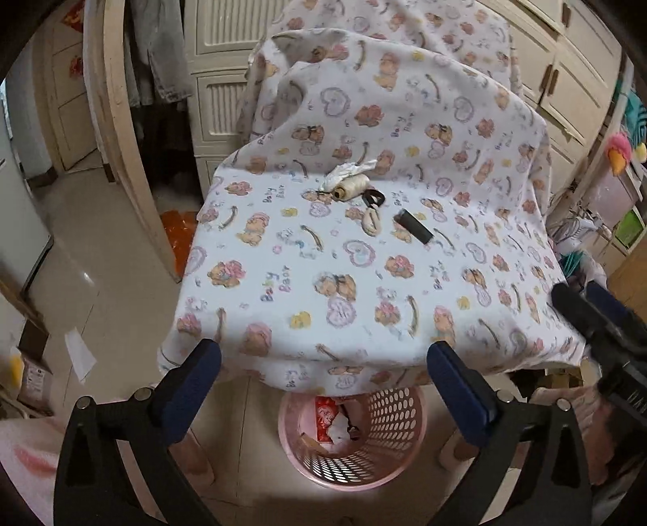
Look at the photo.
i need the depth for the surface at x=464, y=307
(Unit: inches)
It's roughly 8.8 inches from the lens.
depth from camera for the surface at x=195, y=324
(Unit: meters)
0.178 meters.
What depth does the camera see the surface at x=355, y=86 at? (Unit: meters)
It's 0.211 meters away.
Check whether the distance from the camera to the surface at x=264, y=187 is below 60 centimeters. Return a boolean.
true
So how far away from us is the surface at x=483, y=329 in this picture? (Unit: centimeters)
It's 21.0 centimeters away.
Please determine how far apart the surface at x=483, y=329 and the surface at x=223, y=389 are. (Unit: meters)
Somewhere around 0.552 meters.
